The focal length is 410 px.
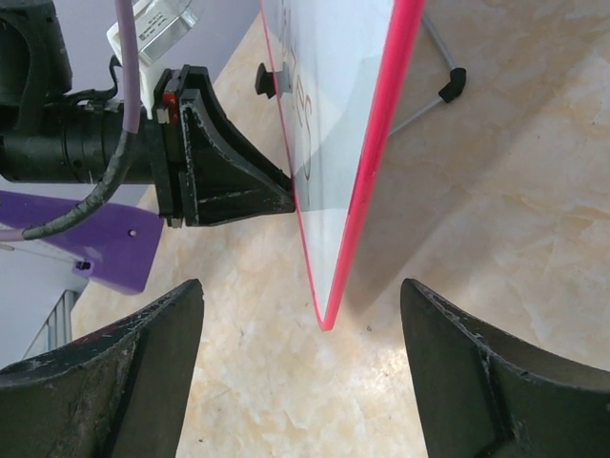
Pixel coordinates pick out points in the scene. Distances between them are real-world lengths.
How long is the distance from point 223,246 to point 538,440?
39.1 cm

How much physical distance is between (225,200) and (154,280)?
25.5cm

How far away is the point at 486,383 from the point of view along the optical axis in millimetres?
77

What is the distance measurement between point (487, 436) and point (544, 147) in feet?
0.682

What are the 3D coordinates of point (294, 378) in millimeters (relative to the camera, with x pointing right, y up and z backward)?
(-7, -110, -305)

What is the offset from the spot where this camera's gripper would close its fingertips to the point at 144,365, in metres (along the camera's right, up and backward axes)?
(-0.036, -0.010, 0.055)

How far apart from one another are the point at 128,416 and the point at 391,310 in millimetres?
206

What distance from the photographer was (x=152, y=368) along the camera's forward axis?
98 millimetres

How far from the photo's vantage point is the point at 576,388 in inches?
2.12

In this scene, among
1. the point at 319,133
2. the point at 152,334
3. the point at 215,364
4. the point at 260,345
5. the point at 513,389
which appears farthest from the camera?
the point at 215,364

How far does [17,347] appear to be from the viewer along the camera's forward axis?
2.477 feet

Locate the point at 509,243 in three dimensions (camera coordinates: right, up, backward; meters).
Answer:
(0.116, -0.008, -0.230)

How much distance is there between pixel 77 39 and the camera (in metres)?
0.546

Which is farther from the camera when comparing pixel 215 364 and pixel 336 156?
pixel 215 364

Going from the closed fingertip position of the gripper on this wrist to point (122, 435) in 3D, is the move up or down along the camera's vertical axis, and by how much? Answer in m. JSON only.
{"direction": "down", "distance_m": 0.020}

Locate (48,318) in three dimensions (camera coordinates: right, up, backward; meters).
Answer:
(-0.464, -0.161, -0.747)

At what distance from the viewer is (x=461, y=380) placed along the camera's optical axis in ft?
0.295

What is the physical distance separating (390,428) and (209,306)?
0.754ft

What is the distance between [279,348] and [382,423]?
0.353ft

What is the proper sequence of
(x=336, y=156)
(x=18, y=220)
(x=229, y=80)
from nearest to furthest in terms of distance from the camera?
(x=336, y=156) → (x=18, y=220) → (x=229, y=80)

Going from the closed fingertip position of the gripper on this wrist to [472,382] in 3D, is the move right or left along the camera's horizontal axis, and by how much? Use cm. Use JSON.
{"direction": "right", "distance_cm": 3.5}

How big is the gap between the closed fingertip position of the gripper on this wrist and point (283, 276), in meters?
0.205

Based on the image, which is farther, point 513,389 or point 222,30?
point 222,30

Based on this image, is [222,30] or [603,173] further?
[222,30]

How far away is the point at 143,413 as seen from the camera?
9.4cm

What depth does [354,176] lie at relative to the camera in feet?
0.452

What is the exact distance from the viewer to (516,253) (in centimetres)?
22.5
